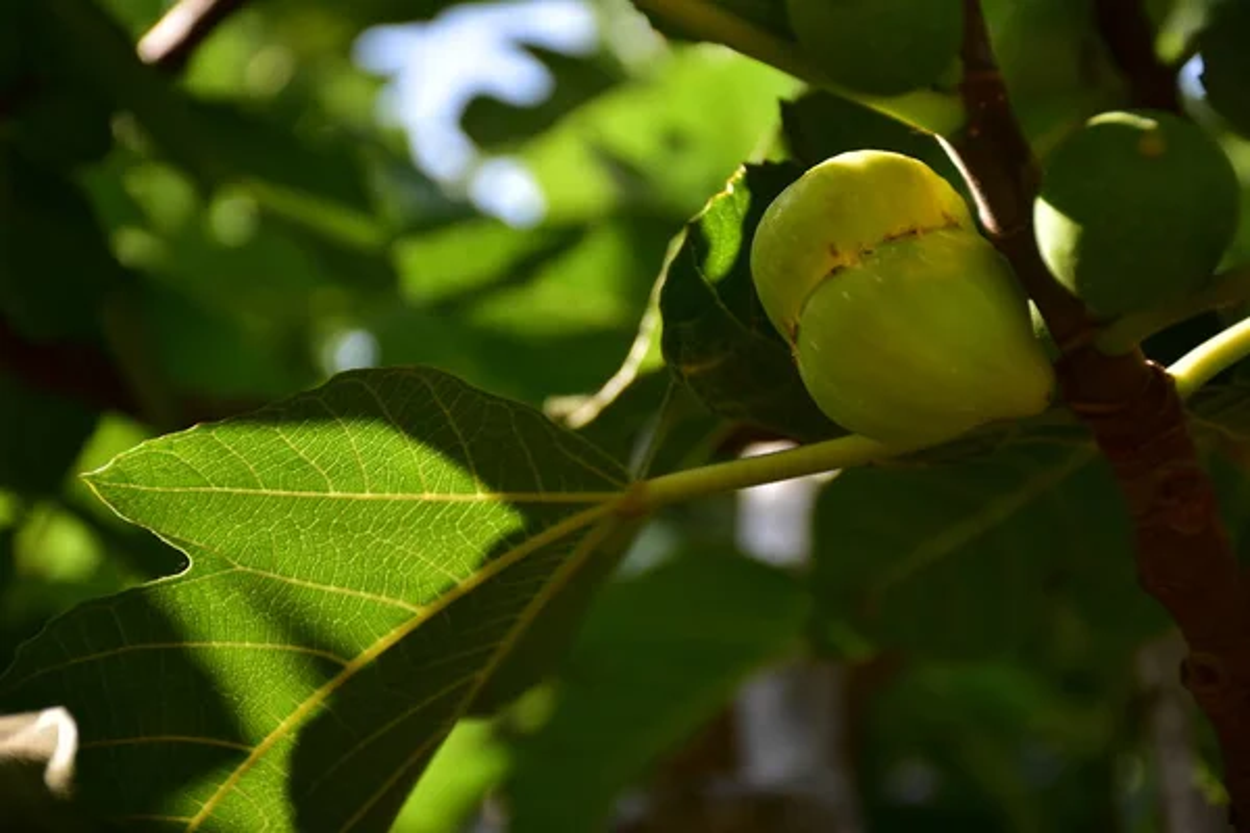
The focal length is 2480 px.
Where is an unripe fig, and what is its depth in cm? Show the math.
Location: (896, 303)
Opposite edges: (792, 184), (998, 419)
Apparent size = √((998 - 792)² + (419 - 184)²) = 313 px
Real size ≈ 4.6 cm
Depth = focal length × real size / apparent size = 2480 × 4.6 / 313 = 36.4 cm
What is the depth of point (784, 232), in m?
0.368
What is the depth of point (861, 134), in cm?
43.7
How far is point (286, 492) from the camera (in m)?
0.415
